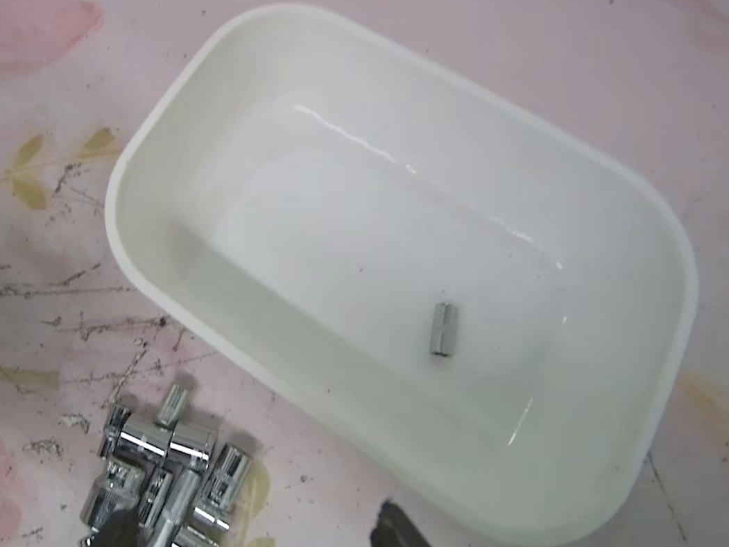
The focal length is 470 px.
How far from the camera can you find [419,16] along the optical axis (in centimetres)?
33.1

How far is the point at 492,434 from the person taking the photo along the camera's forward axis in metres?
0.266

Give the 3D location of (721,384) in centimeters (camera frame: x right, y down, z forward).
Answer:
(18.0, 5.4, 30.2)

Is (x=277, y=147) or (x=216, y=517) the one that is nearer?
(x=216, y=517)

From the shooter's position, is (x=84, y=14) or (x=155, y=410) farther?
(x=84, y=14)

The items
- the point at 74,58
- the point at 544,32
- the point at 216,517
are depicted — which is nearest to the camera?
the point at 216,517

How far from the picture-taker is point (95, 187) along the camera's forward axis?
25.5cm

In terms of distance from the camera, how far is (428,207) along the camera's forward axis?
29.2 cm

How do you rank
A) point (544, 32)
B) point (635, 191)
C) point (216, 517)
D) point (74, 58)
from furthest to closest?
point (544, 32) > point (74, 58) > point (635, 191) > point (216, 517)

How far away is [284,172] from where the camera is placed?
28.0cm

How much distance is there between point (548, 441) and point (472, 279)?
8.5 cm

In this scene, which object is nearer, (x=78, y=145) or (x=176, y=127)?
(x=176, y=127)

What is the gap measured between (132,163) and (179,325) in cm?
8.8

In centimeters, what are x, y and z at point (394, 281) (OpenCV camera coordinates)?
(1.3, 0.4, 27.5)

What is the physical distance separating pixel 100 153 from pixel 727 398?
372 mm

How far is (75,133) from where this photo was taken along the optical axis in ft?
0.856

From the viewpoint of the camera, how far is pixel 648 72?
35.1 cm

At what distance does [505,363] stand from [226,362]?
0.491 feet

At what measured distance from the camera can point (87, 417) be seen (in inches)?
8.78

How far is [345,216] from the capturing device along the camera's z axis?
0.280m

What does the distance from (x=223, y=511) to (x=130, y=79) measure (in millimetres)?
251

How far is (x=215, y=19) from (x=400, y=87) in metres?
0.146

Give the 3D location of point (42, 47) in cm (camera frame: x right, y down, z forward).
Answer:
(-21.5, -14.3, 27.1)
